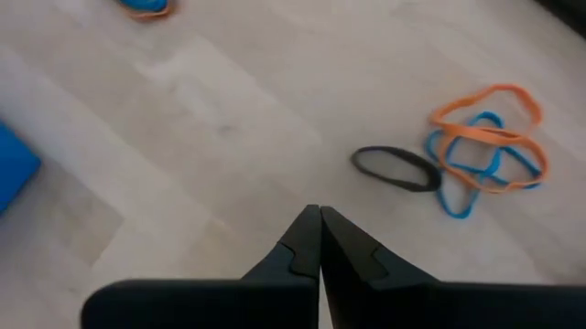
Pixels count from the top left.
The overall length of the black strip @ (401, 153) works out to 2.3 inches.
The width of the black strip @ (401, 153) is 1.0 inches.
